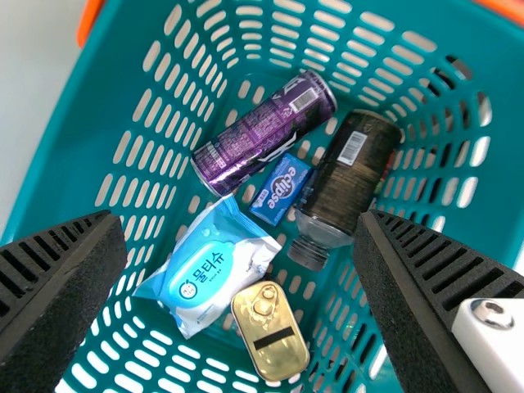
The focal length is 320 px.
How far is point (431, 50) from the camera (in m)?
0.236
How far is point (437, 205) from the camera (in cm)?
23.4
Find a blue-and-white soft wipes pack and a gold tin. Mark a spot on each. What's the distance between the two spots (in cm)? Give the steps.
Blue-and-white soft wipes pack: at (224, 253), depth ≈ 32.3 cm
Gold tin: at (260, 309), depth ≈ 32.2 cm
Difference across the image ≈ 6.7 cm
Depth difference = 32.3 − 32.2 = 0.1 cm
Distance = √(difference across the image² + depth difference²) = √(6.7² + 0.1²) = 6.7 cm
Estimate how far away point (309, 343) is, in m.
0.343
